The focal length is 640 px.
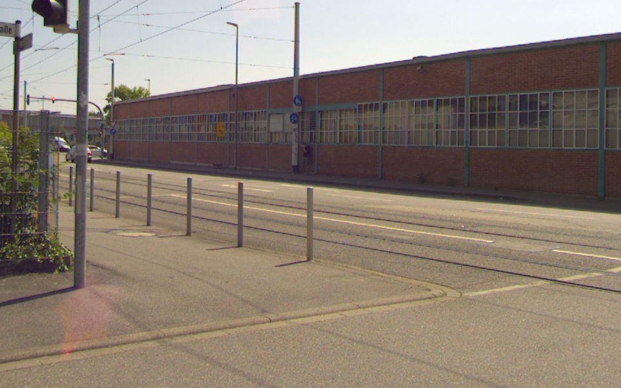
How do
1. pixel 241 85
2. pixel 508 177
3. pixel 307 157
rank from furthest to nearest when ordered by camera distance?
pixel 241 85 → pixel 307 157 → pixel 508 177

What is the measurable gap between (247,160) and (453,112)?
16.7 metres

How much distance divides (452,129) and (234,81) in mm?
18023

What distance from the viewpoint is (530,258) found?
9179 mm

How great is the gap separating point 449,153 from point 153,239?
2034 cm

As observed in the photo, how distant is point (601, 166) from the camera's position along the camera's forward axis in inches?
917

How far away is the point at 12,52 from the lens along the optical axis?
6530mm

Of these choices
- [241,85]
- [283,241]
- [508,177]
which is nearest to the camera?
[283,241]

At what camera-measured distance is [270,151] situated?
126 feet

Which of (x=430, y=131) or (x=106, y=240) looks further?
(x=430, y=131)

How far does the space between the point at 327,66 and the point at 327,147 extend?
4058mm

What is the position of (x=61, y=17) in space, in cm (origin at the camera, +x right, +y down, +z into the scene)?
(-224, -153, 541)

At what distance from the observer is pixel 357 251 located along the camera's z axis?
9263 mm

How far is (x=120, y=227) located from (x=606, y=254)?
7.08 m

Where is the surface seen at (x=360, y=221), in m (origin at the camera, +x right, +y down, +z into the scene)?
(0.90, 0.48, 12.52)

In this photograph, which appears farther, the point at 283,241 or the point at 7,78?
the point at 283,241

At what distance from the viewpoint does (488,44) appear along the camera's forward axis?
25776mm

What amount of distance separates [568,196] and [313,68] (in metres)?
15.6

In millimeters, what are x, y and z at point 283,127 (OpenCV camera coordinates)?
(-1588, -3733, 37396)

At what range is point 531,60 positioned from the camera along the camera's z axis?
2480cm

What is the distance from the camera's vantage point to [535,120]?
25.3 m

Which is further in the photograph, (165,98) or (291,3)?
(165,98)

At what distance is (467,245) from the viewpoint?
10.2 metres
